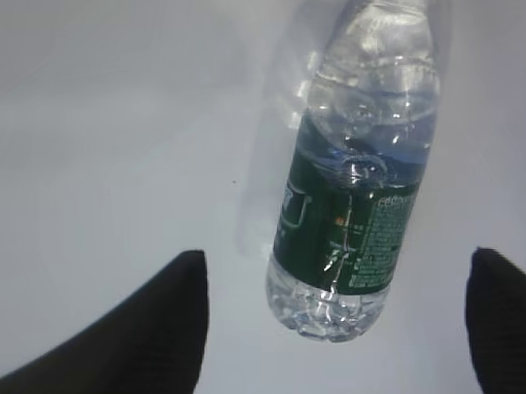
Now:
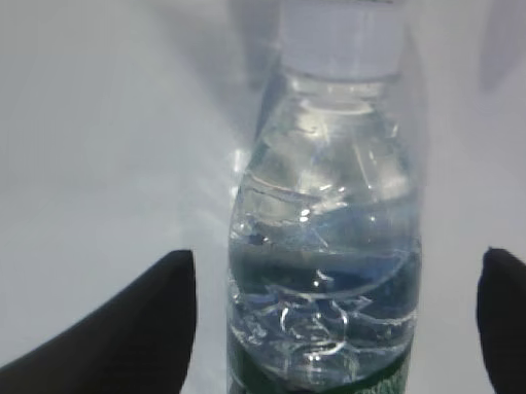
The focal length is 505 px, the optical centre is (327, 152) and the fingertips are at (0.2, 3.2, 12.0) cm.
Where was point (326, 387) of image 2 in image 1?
[362, 189]
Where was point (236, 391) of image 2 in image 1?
[294, 202]
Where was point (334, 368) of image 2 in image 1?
[370, 176]
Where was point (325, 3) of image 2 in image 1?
out of view
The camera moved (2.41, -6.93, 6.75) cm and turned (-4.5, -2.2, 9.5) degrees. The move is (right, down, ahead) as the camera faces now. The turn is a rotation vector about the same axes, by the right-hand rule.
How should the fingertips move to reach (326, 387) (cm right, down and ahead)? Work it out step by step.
Match in image 1: (362, 189)
Lens distortion: small
With the camera's turn undone = (362, 189) rotated by (4.5, 2.2, -9.5) degrees = (384, 142)
Parallax in y = 142 - 387 = -245 px
Pixels from centre = 142 - 152 = -10 px
Depth = (focal length * move down - pixels from centre * move ahead) / parallax = (505 * (-6.93) - (-10) * 6.75) / (-245) = (-3499.65 - (-67.5)) / (-245) = -3432.15 / (-245) = 14.0 cm
Right of the camera = (x - centre x) * depth / focal length = (326 - 327) * 14.0 / 505 = 0.0 cm
Down from the camera = (y - centre y) * depth / focal length = (387 - 152) * 14.0 / 505 = 6.5 cm
Offset = (right, down, depth) - fingertips = (0.0, 6.5, 14.0) - (0.2, 3.2, 12.0) = (-0.2, 3.3, 2.0) cm
Is that point where the fingertips would close? no
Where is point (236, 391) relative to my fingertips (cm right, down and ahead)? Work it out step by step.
Match in image 1: (294, 202)
Lens distortion: small
With the camera's turn undone = (294, 202) rotated by (4.5, 2.2, -9.5) degrees = (319, 165)
Parallax in y = 165 - 391 = -226 px
Pixels from centre = 165 - 152 = 13 px
Depth = (focal length * move down - pixels from centre * move ahead) / parallax = (505 * (-6.93) - 13 * 6.75) / (-226) = (-3499.65 - 87.75) / (-226) = -3587.4 / (-226) = 15.9 cm
Right of the camera = (x - centre x) * depth / focal length = (236 - 327) * 15.9 / 505 = -2.9 cm
Down from the camera = (y - centre y) * depth / focal length = (391 - 152) * 15.9 / 505 = 7.5 cm
Offset = (right, down, depth) - fingertips = (-2.9, 7.5, 15.9) - (0.2, 3.2, 12.0) = (-3.1, 4.3, 3.9) cm
Is that point where the fingertips would close? no
